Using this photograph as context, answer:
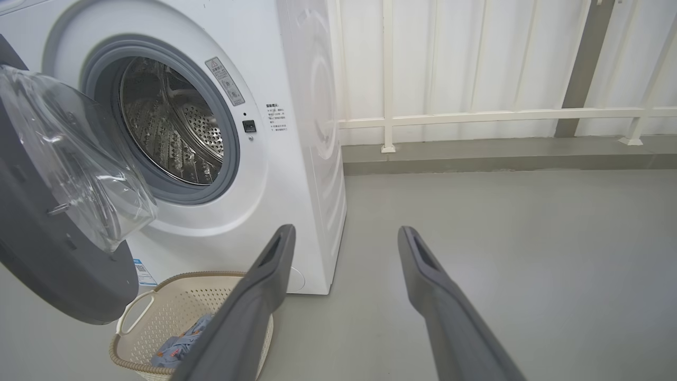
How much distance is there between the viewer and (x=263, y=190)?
1.684 feet

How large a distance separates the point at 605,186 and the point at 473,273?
745mm

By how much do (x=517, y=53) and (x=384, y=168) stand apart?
698mm

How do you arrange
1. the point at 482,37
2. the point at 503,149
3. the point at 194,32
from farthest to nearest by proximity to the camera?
the point at 503,149 > the point at 482,37 > the point at 194,32

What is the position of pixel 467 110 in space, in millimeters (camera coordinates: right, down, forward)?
(589, -355, 1158)

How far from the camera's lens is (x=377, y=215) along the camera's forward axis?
0.965 m

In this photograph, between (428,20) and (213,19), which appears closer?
(213,19)

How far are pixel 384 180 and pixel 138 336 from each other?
38.86 inches

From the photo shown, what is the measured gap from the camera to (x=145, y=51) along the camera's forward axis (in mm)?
419

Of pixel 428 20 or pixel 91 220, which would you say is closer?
pixel 91 220

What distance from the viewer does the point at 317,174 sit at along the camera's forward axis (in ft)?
1.807

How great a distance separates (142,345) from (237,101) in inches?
20.62

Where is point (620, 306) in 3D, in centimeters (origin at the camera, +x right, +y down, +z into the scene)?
(62.6, 25.5, 53.6)

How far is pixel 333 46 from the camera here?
43.55 inches

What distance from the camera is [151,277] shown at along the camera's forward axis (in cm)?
70.9

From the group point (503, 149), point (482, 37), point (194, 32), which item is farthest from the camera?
point (503, 149)

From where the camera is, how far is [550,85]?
1.046 meters

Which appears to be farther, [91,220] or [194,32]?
[194,32]

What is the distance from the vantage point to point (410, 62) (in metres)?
1.110

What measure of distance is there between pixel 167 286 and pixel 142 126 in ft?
1.250

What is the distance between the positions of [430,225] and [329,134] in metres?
0.470

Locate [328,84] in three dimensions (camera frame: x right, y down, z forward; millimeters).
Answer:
(-19, -263, 656)

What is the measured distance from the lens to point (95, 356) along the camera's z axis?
584 mm
